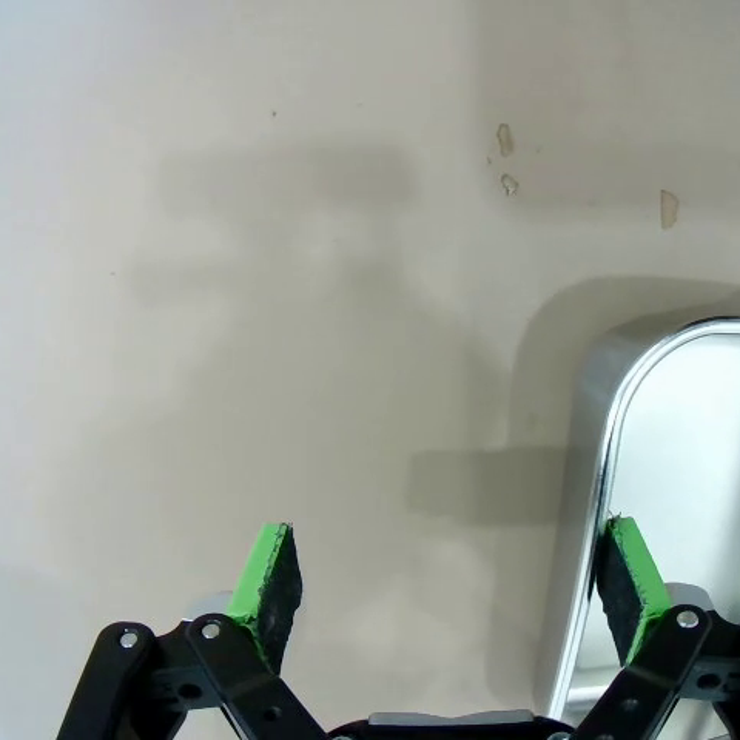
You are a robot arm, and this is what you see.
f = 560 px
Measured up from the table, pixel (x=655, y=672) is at 10.8 cm.
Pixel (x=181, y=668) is 10.0 cm above the table.
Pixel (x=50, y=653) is 0.0 cm above the table.
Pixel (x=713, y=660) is 10.3 cm above the table.
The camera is 17.1 cm above the table.
